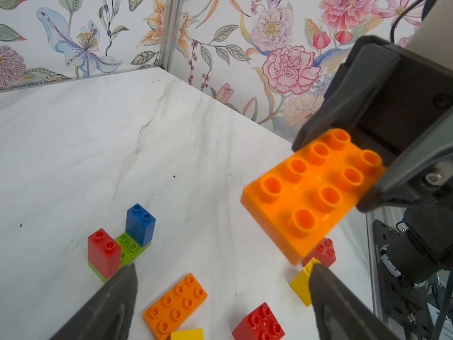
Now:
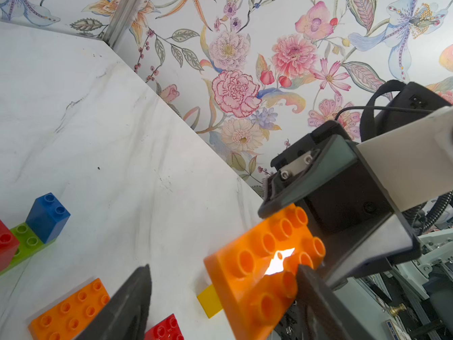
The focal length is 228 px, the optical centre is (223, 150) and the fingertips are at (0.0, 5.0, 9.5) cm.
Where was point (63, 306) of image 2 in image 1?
[166, 299]
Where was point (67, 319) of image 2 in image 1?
[171, 310]
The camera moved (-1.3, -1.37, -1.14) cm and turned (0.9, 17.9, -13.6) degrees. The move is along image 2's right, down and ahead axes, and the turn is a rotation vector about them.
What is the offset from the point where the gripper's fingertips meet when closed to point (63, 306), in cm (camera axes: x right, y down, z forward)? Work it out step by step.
In image 1: (166, 299)
Lens distortion: small, but non-square pixels can throw off triangulation
Estimated depth ≈ 21.5 cm
Right of the camera ≈ -15.2 cm
Down from the camera ≈ 13.8 cm
From the fingertips = (right, down, depth) - fingertips = (-15.2, 13.8, 21.5) - (0.0, 5.0, 9.5) = (-15.2, 8.8, 12.0) cm
Would closing now pinch that exact spot? no
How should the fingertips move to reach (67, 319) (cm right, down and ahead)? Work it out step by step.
In image 1: (171, 310)
Lens distortion: small, but non-square pixels can throw off triangulation
Estimated depth ≈ 21.1 cm
Right of the camera ≈ -14.5 cm
Down from the camera ≈ 14.7 cm
From the fingertips = (right, down, depth) - fingertips = (-14.5, 14.7, 21.1) - (0.0, 5.0, 9.5) = (-14.5, 9.7, 11.6) cm
Would closing now pinch that exact spot? no
